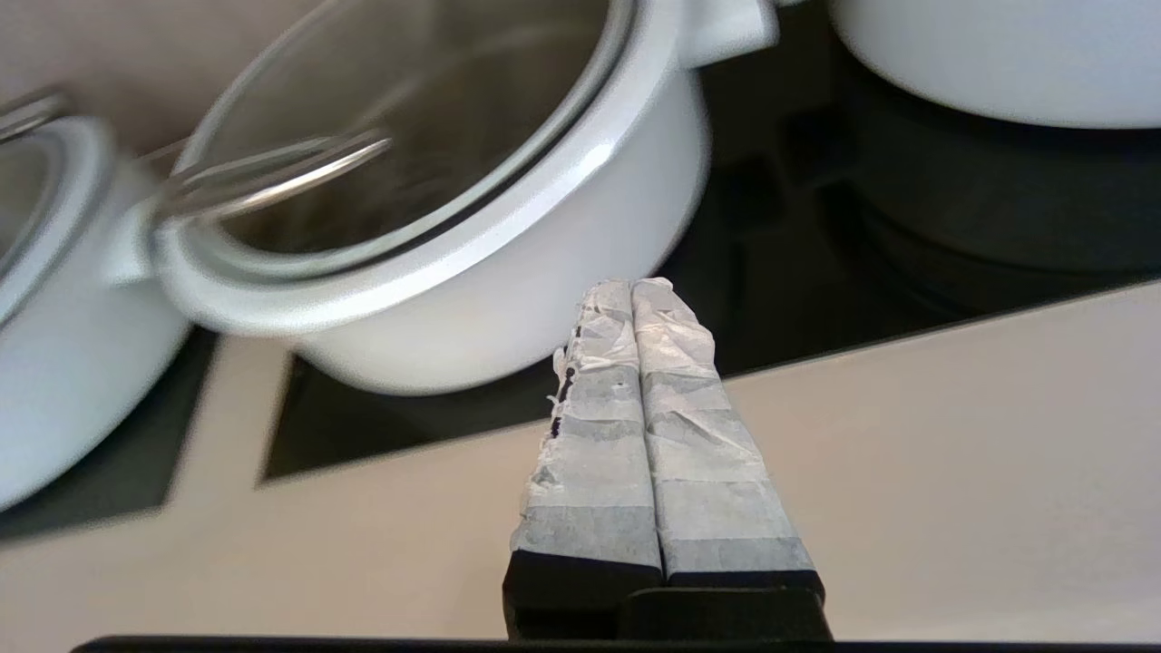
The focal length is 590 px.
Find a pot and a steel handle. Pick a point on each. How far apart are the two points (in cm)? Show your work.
Pot: pixel (424, 309), depth: about 28.8 cm
Steel handle: pixel (203, 198), depth: about 33.5 cm
Gap in the image plane: about 15.5 cm
Depth gap = 33.5 - 28.8 = 4.7 cm
Distance = sqrt(gap in the image plane^2 + depth gap^2) = sqrt(15.5^2 + 4.7^2) = 16.2 cm
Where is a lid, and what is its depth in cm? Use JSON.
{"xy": [409, 101], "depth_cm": 43.6}
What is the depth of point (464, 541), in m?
0.31
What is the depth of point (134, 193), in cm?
41.7
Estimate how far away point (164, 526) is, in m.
0.38
